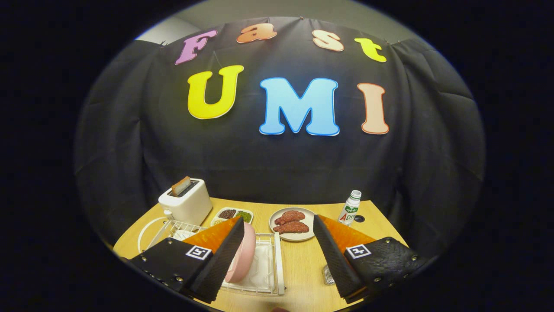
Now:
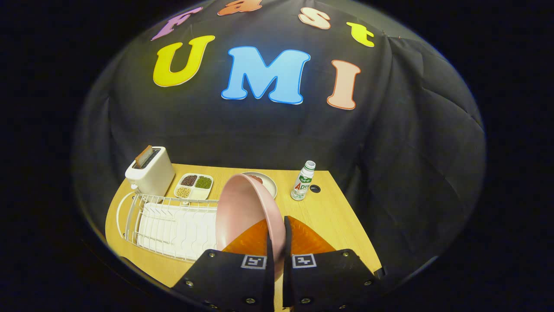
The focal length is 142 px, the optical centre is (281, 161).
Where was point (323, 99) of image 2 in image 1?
[357, 126]
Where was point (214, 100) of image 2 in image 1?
[253, 135]
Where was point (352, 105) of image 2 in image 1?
[386, 129]
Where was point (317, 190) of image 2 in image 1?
[361, 219]
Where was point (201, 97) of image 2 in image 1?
[240, 131]
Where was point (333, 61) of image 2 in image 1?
[358, 85]
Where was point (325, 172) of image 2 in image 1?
[367, 202]
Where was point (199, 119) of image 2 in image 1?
[239, 153]
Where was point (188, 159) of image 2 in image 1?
[227, 194]
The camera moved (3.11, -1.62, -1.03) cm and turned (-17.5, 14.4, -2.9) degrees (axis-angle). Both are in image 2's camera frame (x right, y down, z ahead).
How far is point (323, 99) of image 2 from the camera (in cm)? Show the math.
Match in image 1: (357, 126)
Lens distortion: too large to triangulate
Estimated depth ≈ 57.0 cm
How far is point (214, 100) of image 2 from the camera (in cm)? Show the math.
Match in image 1: (253, 135)
Lens distortion: too large to triangulate
Estimated depth ≈ 50.0 cm
